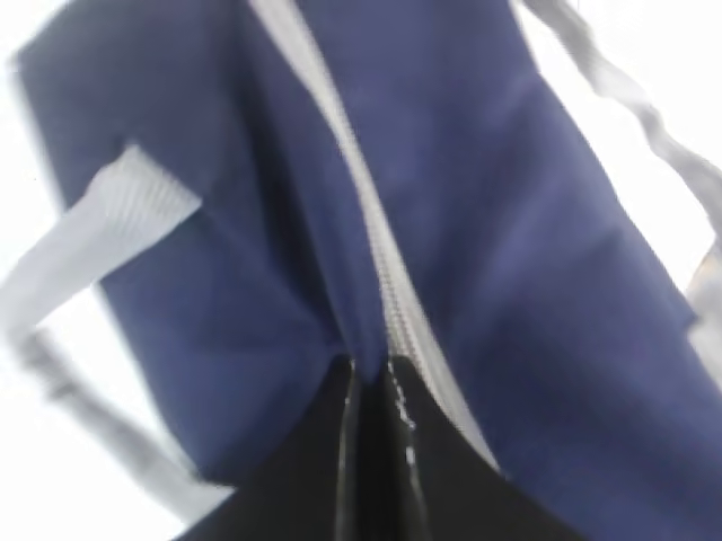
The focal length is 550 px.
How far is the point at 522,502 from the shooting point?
0.07 m

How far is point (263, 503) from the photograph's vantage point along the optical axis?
68 millimetres

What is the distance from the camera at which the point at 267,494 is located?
70 millimetres

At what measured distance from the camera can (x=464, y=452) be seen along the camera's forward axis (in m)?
0.08

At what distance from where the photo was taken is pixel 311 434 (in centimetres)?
8.5

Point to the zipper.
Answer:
(390,268)

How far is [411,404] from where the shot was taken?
9.5 centimetres

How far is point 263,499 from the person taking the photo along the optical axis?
0.225 ft

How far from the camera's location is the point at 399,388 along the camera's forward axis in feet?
0.33
